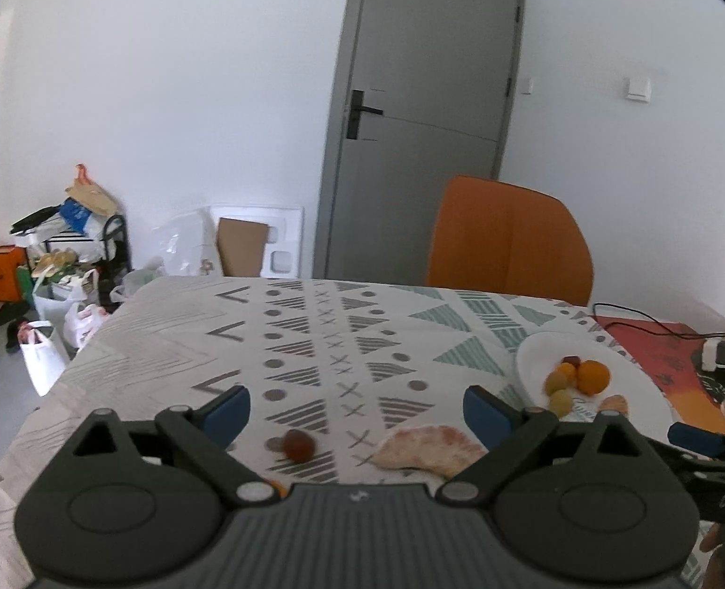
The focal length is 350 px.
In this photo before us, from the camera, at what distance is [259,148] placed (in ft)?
4.792

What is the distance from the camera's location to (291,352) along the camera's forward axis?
0.339 meters

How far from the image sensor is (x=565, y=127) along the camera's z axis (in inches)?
44.72

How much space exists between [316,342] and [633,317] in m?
0.666

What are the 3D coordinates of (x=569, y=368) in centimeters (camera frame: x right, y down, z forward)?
(22.7, 7.9, 32.8)

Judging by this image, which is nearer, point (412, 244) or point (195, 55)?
point (195, 55)

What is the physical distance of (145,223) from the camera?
1.509 metres

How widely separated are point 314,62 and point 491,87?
2.857ft

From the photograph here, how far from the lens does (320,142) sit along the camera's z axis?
4.893 feet

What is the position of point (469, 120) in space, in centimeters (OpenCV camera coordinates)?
(52.6, -86.1, 152.2)

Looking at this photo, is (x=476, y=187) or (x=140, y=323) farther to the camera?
(x=476, y=187)

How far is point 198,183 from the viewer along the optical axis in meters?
1.479

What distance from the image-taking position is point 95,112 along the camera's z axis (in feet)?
3.889

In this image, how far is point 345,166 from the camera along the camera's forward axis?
5.091 ft

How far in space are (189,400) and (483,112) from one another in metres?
1.768

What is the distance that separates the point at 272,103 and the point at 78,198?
105.4 cm

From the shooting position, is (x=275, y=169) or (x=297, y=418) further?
(x=275, y=169)
